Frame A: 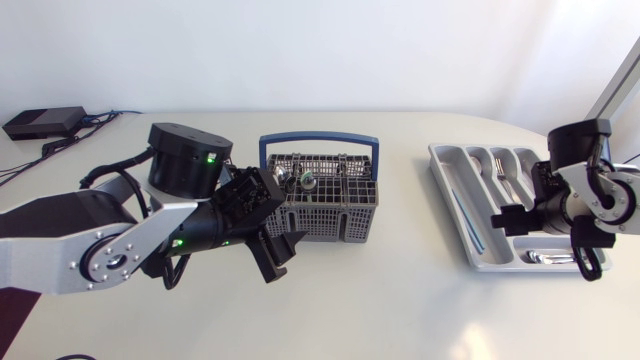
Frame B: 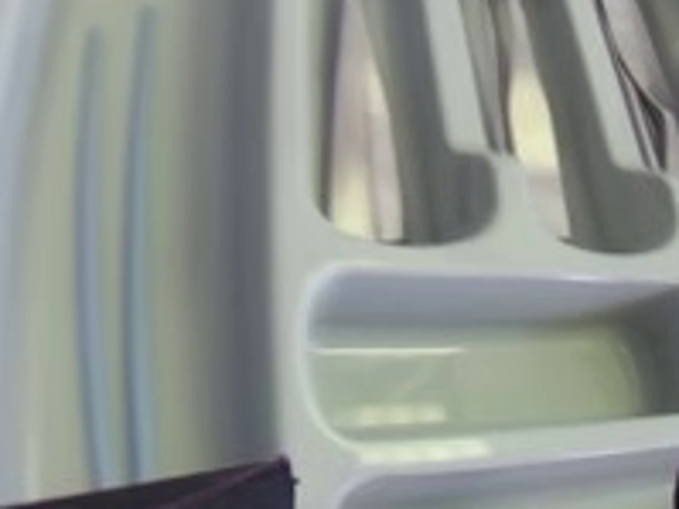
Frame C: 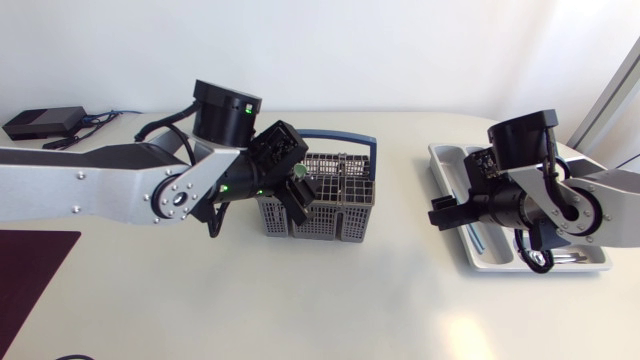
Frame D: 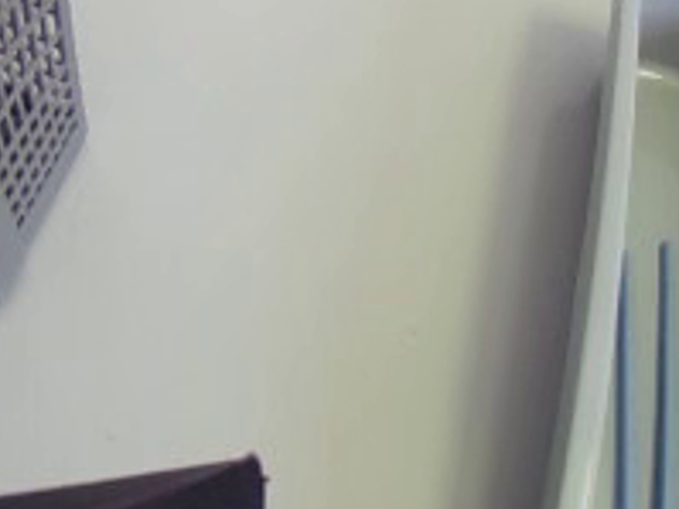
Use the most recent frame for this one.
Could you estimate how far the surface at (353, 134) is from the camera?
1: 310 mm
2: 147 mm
1: 310 mm
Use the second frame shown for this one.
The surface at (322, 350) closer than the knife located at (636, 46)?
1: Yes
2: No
1: Yes
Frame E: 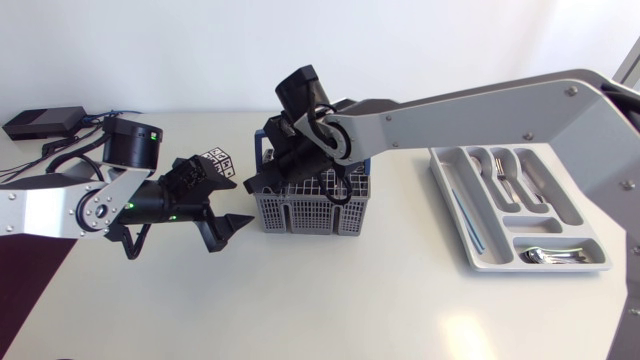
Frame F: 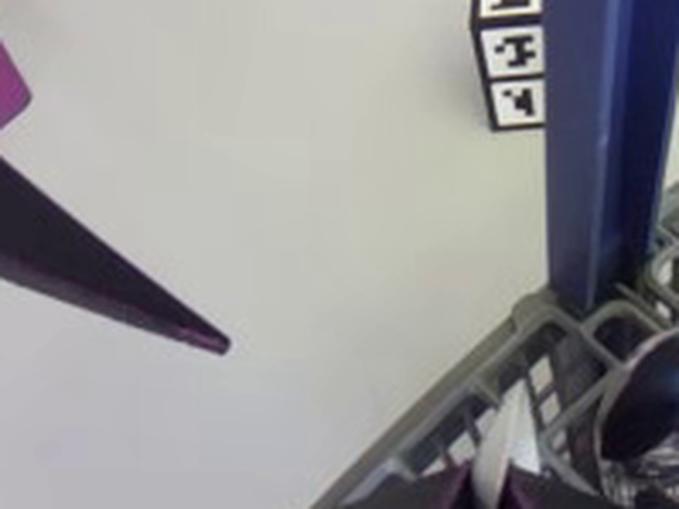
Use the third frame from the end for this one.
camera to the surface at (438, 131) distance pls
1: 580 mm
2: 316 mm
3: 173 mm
2: 316 mm
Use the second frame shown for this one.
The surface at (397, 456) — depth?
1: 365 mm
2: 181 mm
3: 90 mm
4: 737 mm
2: 181 mm
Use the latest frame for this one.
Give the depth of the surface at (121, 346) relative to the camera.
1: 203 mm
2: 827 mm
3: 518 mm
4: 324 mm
4: 324 mm
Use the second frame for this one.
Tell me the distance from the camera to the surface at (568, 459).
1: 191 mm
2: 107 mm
1: 191 mm
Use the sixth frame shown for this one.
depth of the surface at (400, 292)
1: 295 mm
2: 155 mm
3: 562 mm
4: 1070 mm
1: 295 mm
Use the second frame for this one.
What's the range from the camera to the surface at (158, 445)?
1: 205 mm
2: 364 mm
1: 205 mm
